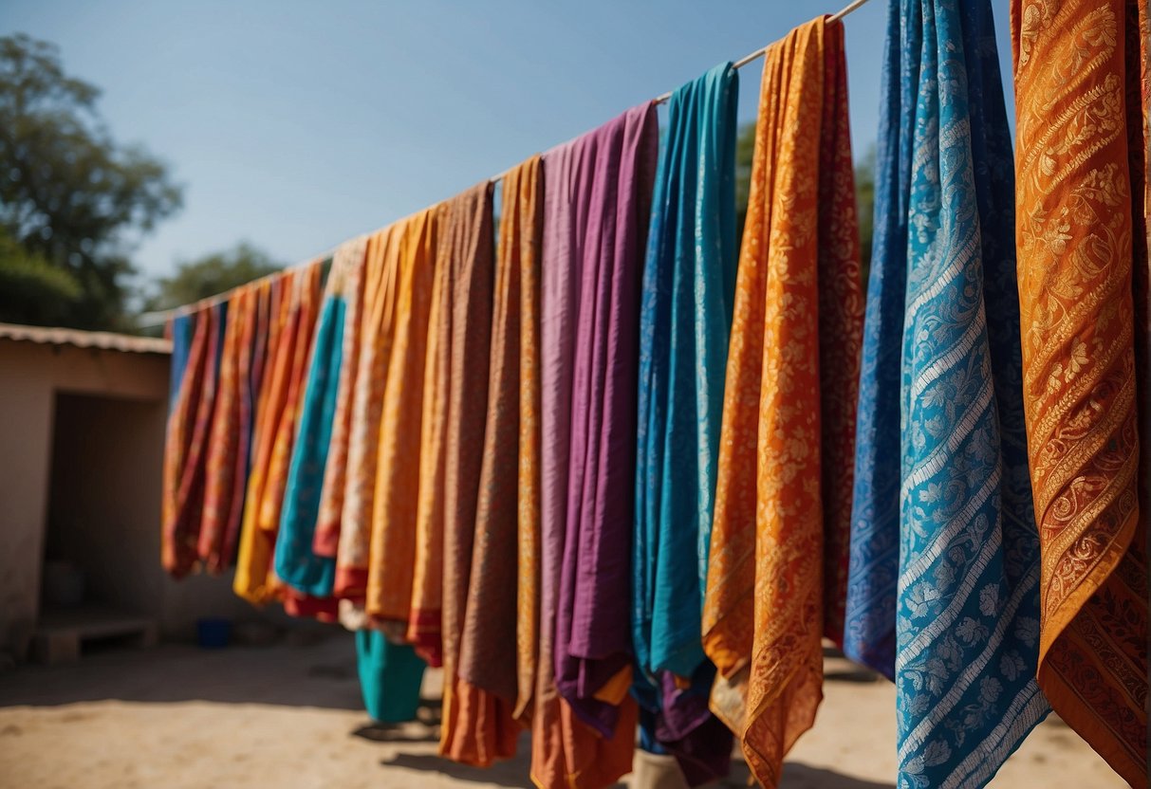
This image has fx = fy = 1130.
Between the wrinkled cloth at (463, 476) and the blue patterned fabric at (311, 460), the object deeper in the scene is the blue patterned fabric.
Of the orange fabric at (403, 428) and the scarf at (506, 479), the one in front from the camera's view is the scarf.
